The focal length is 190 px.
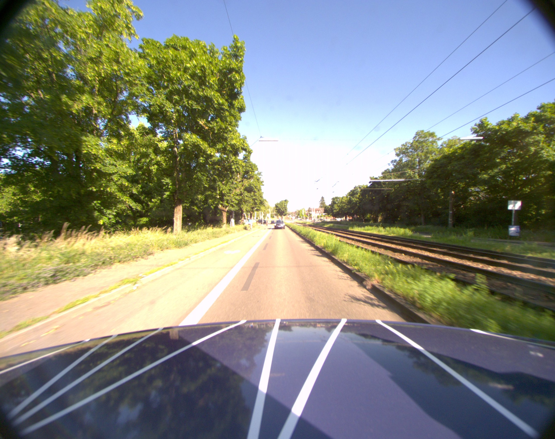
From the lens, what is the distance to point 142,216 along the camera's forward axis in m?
20.2

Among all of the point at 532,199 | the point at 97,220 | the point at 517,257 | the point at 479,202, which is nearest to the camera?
the point at 517,257

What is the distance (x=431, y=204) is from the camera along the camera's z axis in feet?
99.3

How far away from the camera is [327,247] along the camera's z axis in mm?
8819

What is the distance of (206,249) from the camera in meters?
10.8

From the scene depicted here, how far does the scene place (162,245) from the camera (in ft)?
29.7

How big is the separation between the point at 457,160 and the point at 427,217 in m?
17.1

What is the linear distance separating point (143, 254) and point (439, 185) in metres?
26.5

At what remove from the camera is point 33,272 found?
4.88 m

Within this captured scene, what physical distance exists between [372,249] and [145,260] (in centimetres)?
1105

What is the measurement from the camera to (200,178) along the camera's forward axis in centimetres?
1212

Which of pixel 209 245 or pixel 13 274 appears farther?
pixel 209 245

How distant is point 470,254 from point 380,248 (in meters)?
3.72

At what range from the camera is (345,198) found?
70780 mm

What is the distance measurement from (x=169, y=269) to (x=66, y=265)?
2.56 metres

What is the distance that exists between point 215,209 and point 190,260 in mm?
24547

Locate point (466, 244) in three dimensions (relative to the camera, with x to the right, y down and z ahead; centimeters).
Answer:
(1035, 126, 1074)

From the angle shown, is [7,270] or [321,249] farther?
[321,249]

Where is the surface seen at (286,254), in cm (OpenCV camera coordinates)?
(40, 157, 937)

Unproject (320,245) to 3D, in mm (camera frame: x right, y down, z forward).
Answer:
(2275, 1278, 10576)

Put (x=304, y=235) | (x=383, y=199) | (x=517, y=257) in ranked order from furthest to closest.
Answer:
(x=383, y=199)
(x=304, y=235)
(x=517, y=257)

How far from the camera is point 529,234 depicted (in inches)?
734

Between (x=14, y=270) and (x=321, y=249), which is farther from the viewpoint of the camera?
(x=321, y=249)
